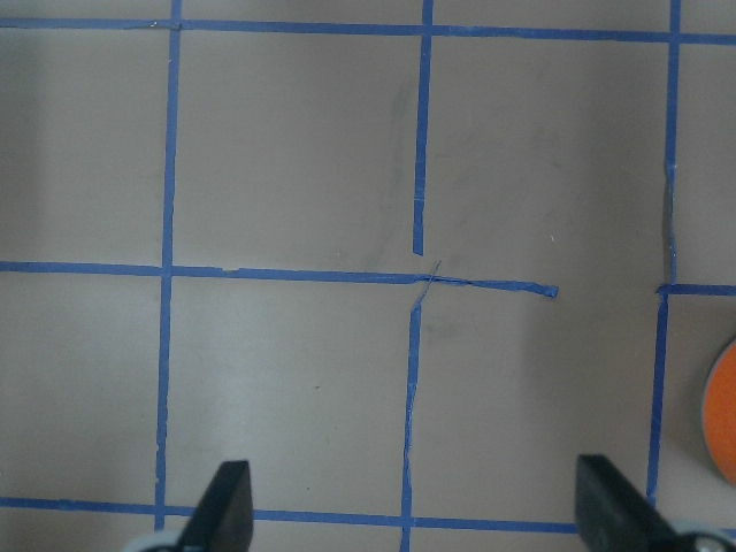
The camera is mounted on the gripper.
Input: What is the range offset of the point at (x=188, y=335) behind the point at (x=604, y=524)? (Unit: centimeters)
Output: around 39.6 centimeters
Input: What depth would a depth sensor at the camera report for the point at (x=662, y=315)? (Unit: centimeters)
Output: around 51.3 centimeters
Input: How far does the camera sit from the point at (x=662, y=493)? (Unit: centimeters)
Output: around 52.0 centimeters
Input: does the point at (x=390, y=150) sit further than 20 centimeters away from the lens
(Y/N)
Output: Y
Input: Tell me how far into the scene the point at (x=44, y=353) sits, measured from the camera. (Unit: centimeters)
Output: around 52.8 centimeters
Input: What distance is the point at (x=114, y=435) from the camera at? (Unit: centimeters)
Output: around 52.9 centimeters
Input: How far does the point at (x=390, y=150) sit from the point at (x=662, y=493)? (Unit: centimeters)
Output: around 42.8 centimeters
